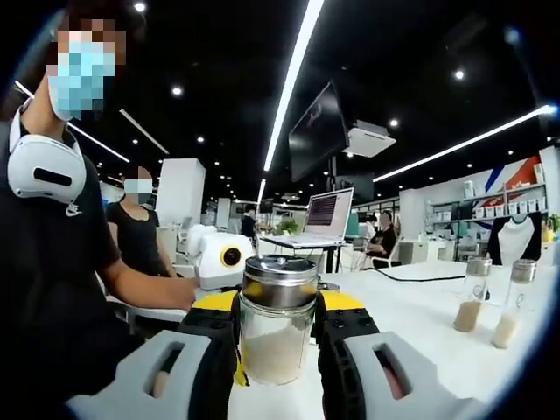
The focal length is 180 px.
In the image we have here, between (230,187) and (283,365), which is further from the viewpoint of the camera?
(230,187)

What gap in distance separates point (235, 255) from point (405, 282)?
572 millimetres

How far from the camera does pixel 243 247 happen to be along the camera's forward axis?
0.208 meters

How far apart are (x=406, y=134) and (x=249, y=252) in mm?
4178

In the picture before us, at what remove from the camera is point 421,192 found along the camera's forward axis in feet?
13.937

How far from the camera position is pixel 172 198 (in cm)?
425.7

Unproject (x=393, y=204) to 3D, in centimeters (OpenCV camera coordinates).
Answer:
(350.9, -17.1, 486.8)

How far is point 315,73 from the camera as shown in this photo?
2.084 meters

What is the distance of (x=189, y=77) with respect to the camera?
204.9cm

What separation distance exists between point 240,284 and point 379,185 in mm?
5986

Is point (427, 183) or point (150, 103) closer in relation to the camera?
point (150, 103)

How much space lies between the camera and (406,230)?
14.724 feet

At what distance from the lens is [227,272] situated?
19.7 centimetres

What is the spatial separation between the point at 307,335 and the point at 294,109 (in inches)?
137.09

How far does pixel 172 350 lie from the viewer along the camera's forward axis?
4.4 cm

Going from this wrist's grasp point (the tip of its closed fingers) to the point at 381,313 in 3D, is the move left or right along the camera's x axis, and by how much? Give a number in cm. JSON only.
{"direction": "right", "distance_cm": 19.5}

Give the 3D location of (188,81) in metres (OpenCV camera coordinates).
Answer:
(-1.422, -2.031, 2.150)

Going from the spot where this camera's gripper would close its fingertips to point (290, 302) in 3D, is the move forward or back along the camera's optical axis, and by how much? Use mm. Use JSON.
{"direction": "back", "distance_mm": 40}

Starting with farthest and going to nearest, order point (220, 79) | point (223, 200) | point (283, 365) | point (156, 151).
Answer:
point (223, 200) > point (156, 151) > point (220, 79) > point (283, 365)

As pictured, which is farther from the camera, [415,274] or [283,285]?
[415,274]

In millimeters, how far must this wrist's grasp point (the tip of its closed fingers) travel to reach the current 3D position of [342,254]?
2213

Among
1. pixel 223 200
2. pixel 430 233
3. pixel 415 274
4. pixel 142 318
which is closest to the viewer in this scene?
pixel 142 318

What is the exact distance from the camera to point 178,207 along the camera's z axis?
4.237 m

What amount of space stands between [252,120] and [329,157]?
3.054m

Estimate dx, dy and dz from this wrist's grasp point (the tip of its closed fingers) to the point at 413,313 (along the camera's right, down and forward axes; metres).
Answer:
(0.258, 0.152, 0.122)

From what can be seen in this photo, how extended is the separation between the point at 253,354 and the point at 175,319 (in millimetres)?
368

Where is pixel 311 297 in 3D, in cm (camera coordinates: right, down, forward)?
(1.9, 5.0, 9.6)
